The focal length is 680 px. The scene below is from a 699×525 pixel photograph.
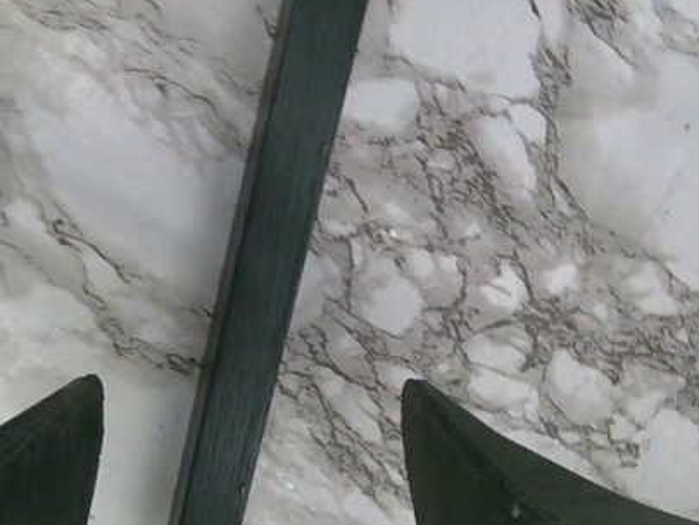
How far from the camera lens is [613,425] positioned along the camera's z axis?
29.1cm

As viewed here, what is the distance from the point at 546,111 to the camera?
0.255 meters

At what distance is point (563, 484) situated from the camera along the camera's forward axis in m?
0.089

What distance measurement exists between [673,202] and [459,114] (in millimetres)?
98

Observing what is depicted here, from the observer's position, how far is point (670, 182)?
276 millimetres

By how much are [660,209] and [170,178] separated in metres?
0.188

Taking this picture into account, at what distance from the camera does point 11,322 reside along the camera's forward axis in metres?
0.215

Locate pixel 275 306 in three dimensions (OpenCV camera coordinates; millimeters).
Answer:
(-24, 14, 215)

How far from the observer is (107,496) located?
0.235 metres

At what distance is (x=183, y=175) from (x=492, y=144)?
0.363 feet

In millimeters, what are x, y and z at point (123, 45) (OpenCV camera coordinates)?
(-71, -68, 211)

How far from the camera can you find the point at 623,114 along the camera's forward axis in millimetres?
265

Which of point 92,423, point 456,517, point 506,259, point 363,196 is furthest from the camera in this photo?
point 506,259

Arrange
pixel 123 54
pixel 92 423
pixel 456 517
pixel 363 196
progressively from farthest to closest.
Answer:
pixel 363 196
pixel 123 54
pixel 92 423
pixel 456 517

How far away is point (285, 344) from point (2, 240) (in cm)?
9.8

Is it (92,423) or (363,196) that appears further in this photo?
(363,196)

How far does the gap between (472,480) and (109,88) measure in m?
0.173

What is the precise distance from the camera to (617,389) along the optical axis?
0.288 meters

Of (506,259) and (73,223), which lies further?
(506,259)

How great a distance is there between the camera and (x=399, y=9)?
0.234 m

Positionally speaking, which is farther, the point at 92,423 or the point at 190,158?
the point at 190,158

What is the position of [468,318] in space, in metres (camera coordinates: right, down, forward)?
(0.045, 0.022, 0.262)
